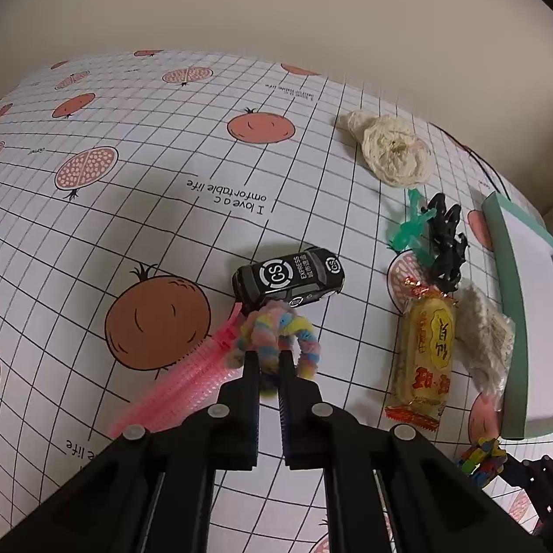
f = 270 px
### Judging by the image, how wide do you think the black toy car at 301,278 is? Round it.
Around 3 centimetres across.

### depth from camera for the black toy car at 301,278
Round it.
That's 15 centimetres.

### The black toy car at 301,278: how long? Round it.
I'd say 7 centimetres.

